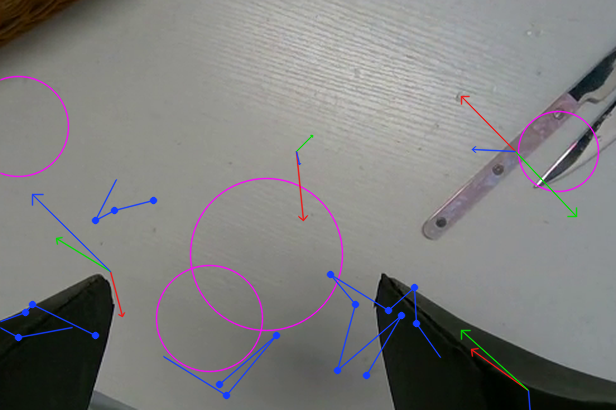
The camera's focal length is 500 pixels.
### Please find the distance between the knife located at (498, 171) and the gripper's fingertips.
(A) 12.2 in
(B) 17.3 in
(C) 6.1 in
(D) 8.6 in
D

